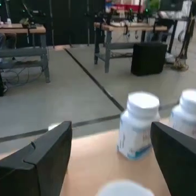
Aligning with the white cap located at (122, 187). Lateral correction? Vertical correction in cm? 0.6 cm to the right, 4.0 cm down.
Give me the range from the camera to the white cap located at (122, 187). Measure in cm. ~11.8 cm.
